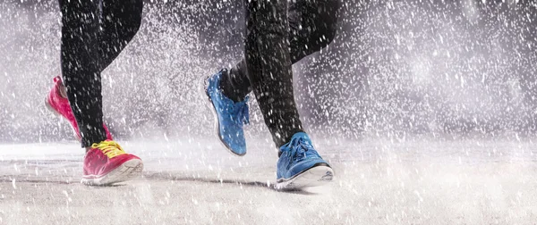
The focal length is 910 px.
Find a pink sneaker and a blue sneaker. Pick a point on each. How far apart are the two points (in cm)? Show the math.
Pink sneaker: at (64, 107), depth ≈ 309.0 cm
Blue sneaker: at (226, 114), depth ≈ 283.6 cm
Gap across the image ≈ 56.0 cm
Depth gap = 309.0 - 283.6 = 25.4 cm
Distance = √(gap across the image² + depth gap²) = √(56.0² + 25.4²) = 61.5 cm
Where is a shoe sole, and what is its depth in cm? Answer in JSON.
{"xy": [214, 113], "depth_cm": 286.7}
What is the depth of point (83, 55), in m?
2.847
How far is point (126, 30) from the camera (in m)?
3.078
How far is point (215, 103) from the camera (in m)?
2.849
